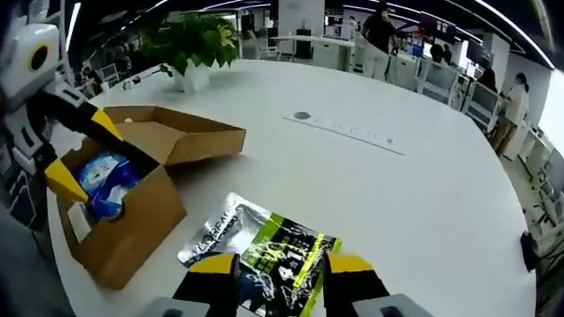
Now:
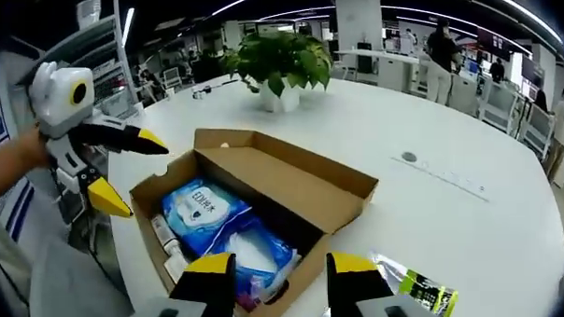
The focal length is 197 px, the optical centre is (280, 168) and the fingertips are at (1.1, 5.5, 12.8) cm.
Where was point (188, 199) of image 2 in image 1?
[96, 167]
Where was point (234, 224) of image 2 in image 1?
[116, 175]
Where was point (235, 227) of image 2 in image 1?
[118, 180]
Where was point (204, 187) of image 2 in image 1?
[109, 156]
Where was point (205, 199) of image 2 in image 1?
[106, 164]
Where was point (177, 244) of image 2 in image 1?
[84, 203]
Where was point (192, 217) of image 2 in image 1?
[94, 178]
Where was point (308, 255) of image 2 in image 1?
[143, 180]
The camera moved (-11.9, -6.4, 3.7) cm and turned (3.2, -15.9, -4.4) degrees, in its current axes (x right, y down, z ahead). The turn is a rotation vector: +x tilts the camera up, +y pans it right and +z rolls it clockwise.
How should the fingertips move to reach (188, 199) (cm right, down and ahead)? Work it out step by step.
In image 1: (96, 167)
Lens distortion: too large to triangulate
Depth by eye ~ 31.4 cm
Right of the camera ~ -16.1 cm
Down from the camera ~ 5.4 cm
From the fingertips = (right, down, depth) - fingertips = (-16.1, 5.4, 31.4) - (1.1, 5.5, 12.8) = (-17.2, -0.1, 18.6) cm
Between the fingers? no
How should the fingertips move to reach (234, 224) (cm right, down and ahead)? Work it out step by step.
In image 1: (116, 175)
Lens distortion: too large to triangulate
Depth by eye ~ 24.0 cm
Right of the camera ~ -5.8 cm
Down from the camera ~ 7.2 cm
From the fingertips = (right, down, depth) - fingertips = (-5.8, 7.2, 24.0) - (1.1, 5.5, 12.8) = (-6.9, 1.7, 11.2) cm
Between the fingers? no
